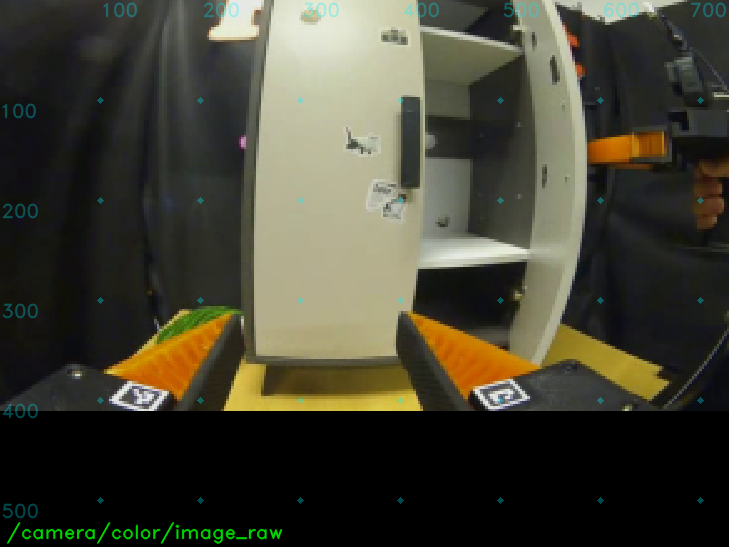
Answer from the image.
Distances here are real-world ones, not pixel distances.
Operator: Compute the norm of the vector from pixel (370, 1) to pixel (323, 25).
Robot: ~10.3 centimetres
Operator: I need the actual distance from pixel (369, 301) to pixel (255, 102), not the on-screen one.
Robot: ~38.3 centimetres
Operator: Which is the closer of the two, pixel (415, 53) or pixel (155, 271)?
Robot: pixel (415, 53)
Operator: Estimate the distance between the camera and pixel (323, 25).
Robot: ~41.8 centimetres
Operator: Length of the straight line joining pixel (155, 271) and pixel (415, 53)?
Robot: ~94.3 centimetres
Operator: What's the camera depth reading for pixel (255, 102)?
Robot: ~40.8 centimetres
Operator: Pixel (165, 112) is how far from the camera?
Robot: ~73.7 centimetres
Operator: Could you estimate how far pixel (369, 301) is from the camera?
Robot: ~48.2 centimetres
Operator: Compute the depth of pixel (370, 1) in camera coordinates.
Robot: ~42.9 centimetres
